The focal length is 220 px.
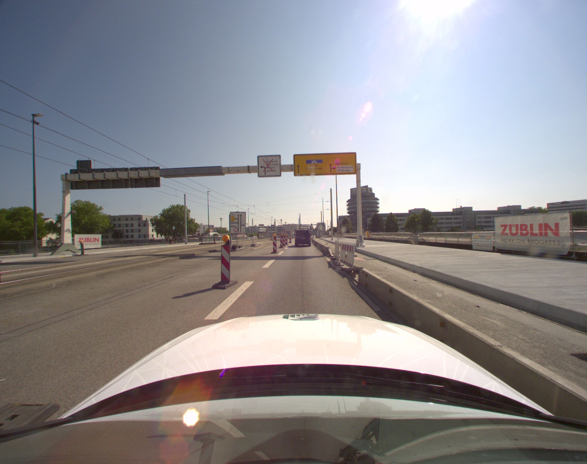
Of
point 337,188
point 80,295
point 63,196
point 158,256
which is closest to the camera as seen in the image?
point 80,295

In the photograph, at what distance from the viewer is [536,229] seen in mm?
9903

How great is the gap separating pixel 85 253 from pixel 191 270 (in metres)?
22.3

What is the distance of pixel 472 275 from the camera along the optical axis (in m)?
6.39

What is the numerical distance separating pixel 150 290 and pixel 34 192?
23.4 meters

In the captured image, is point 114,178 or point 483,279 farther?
point 114,178

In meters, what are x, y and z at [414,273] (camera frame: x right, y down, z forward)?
(4.46, 1.61, 8.42)

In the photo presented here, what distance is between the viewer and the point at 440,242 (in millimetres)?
17093

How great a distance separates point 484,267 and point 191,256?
582 inches

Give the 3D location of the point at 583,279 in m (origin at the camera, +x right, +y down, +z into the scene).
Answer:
(7.05, 1.20, 5.42)

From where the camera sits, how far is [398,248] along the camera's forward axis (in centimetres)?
1637

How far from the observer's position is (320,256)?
13979 millimetres

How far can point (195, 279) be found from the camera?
7.19 metres

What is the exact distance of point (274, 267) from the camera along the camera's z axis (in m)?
9.78

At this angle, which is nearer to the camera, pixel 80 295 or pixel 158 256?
pixel 80 295

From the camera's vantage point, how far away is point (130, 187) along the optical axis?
71.8 feet

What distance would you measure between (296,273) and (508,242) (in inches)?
451

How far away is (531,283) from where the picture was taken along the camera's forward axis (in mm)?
5294

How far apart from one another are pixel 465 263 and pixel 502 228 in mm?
5608

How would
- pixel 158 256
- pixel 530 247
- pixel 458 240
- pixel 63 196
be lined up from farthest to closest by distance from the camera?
pixel 63 196 → pixel 458 240 → pixel 158 256 → pixel 530 247

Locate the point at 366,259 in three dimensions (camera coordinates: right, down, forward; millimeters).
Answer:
(3736, 1558, 11898)

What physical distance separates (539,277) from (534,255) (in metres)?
6.17

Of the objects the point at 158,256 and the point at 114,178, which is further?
the point at 114,178
